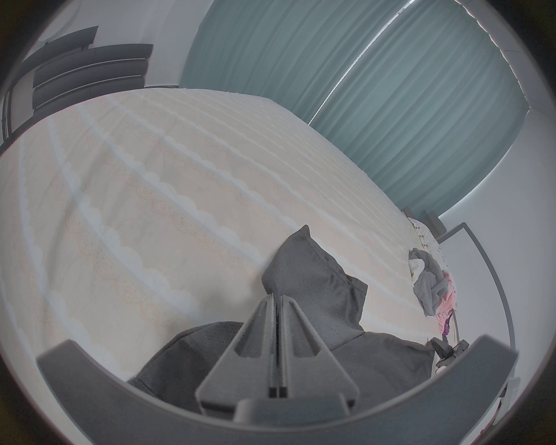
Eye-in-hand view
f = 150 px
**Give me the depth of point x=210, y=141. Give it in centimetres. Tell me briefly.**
23.7 cm.

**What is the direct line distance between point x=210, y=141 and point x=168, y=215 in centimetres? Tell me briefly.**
I get 17.4 cm.

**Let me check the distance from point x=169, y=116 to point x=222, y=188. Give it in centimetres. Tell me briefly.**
roughly 22.5 cm

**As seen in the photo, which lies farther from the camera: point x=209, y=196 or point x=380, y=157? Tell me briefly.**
Point x=380, y=157 is more distant.

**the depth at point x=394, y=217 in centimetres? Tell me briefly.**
The camera is 69.5 cm from point x=394, y=217.

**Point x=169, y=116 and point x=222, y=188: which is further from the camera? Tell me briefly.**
Point x=169, y=116 is deeper.

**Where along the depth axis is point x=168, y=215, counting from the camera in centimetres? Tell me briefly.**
Somewhere near 13.1 cm.

